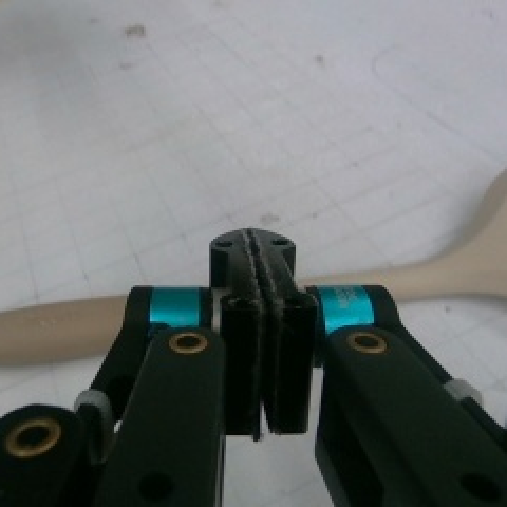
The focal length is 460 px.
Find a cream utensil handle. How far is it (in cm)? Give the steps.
Location: (68, 330)
Endpoints: (36, 308), (44, 362)
Span in the image = √((44 − 36)² + (362 − 308)²) = 55 px
Physical span ≈ 2.1 cm
Distance = focal length × physical span ÷ span in the image = 460 × 2.1 ÷ 55 = 17.6 cm
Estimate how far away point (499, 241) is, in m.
0.168
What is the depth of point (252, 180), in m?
0.234
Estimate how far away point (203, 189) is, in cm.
23.6
